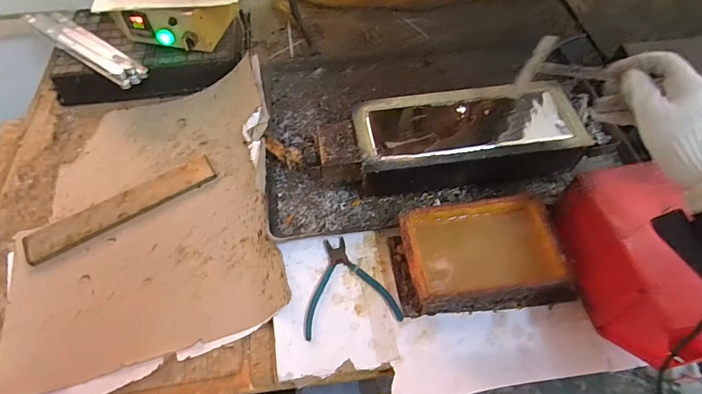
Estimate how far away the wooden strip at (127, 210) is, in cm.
66.3
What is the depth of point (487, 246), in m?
0.524
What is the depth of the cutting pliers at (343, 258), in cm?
56.9
